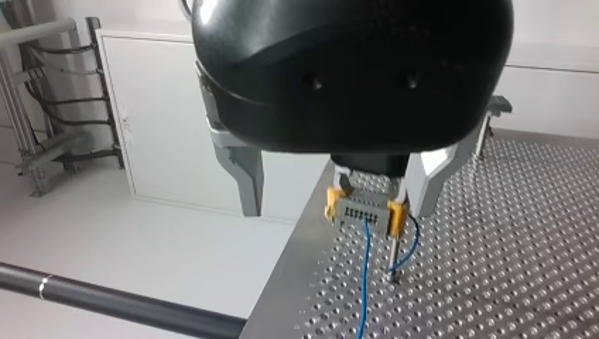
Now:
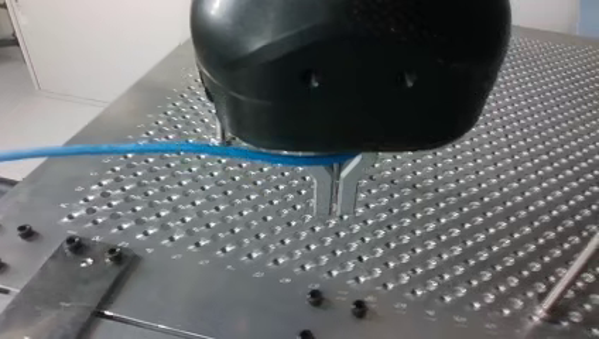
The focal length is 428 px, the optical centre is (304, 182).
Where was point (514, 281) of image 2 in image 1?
out of view
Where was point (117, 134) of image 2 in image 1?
[307, 273]
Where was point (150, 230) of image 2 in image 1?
out of view
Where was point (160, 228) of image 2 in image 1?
out of view
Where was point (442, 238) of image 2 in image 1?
out of view
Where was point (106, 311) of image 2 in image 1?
out of view
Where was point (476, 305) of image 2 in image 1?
out of view
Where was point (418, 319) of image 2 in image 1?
out of view
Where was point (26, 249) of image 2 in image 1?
out of view
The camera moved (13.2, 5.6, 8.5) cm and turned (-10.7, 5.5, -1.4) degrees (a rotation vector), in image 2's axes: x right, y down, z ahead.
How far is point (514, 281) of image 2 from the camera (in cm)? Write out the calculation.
In image 1: out of view, so can't triangulate
Depth by eye ≈ 32.1 cm
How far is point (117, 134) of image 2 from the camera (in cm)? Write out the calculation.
In image 1: (307, 273)
Lens distortion: small
With the camera's turn undone = (307, 273) rotated by (10.7, -5.5, 1.4) degrees = (265, 191)
Shift in x = 265 - 117 = 148 px
Pixels from centre = 265 - 304 = -39 px
Depth = (focal length * move right - pixels from centre * move ahead) / shift = (428 * 13.2 - (-39) * 8.5) / 148 = (5649.6 - (-331.5)) / 148 = 5981.1 / 148 = 40.4 cm
